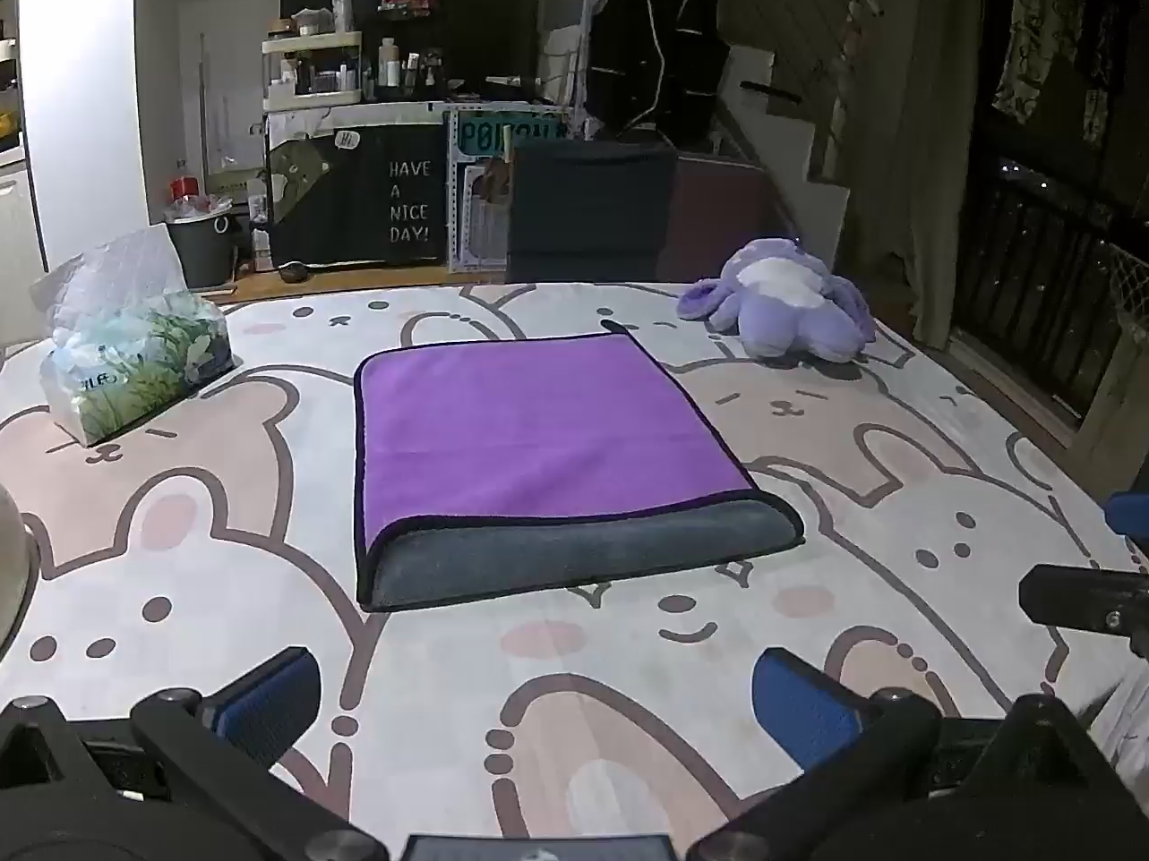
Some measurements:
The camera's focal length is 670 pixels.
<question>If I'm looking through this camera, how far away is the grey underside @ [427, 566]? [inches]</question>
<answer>15.4</answer>
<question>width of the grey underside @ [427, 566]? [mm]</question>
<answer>39</answer>
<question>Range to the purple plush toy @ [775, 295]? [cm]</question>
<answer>68.7</answer>
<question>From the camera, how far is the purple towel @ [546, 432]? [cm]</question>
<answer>53.8</answer>
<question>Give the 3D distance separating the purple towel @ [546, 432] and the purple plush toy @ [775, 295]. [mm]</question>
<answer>344</answer>
